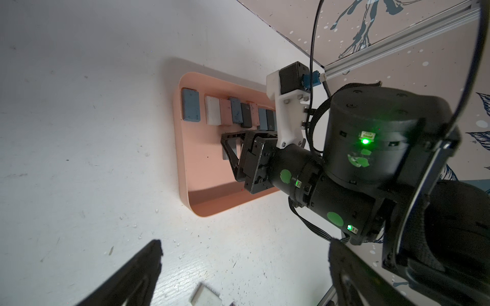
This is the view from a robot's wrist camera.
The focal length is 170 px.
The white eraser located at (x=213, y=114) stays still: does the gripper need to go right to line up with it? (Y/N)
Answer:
N
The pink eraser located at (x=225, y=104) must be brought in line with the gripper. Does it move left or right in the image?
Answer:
right
